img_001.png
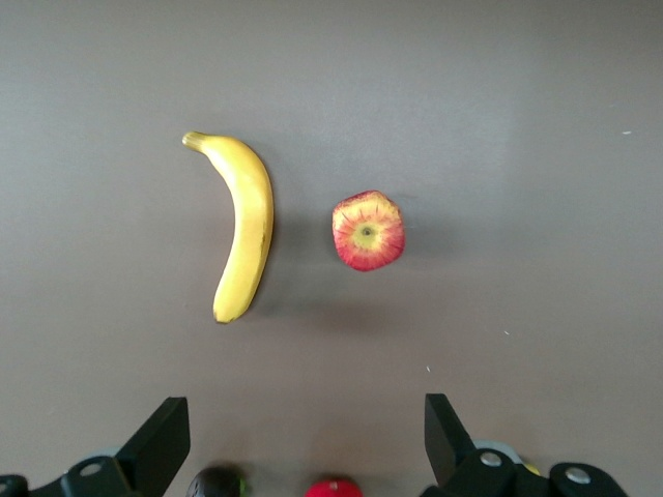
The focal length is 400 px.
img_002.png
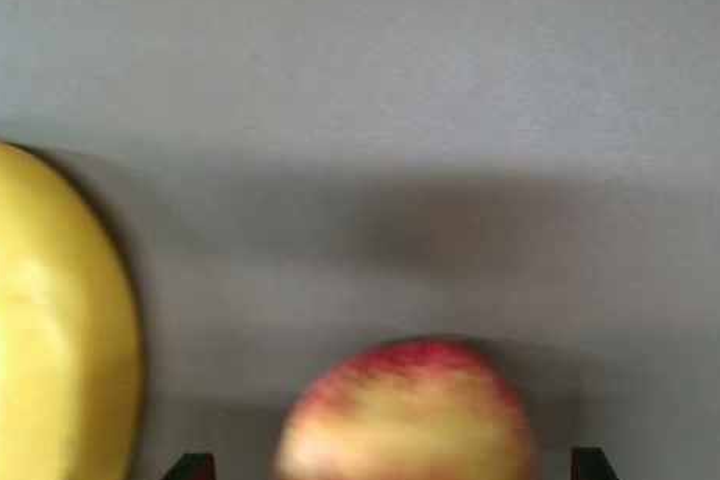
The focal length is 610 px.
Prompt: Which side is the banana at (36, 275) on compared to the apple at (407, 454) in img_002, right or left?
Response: Left.

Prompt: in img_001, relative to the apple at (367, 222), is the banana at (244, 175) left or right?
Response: Left.

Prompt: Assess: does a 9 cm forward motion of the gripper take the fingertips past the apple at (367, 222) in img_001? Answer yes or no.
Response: No.

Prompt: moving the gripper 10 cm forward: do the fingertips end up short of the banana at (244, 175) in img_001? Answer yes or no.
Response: Yes.

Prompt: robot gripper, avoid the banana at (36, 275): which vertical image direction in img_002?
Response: Down.

